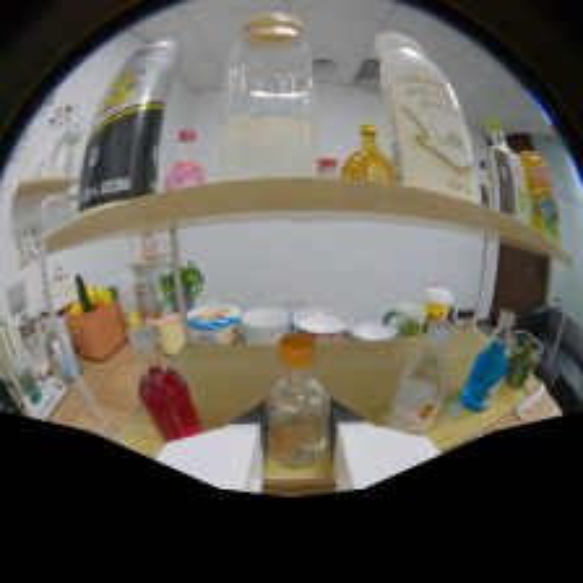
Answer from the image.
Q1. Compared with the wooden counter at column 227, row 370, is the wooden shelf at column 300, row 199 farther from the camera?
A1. no

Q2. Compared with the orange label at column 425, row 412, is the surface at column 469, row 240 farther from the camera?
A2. yes

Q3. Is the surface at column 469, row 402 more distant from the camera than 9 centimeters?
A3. yes

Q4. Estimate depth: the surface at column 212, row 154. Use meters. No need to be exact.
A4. ~1.64 meters

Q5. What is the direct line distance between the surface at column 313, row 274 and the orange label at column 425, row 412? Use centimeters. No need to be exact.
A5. ~188 centimeters

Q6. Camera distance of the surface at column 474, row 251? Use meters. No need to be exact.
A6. ~1.92 meters

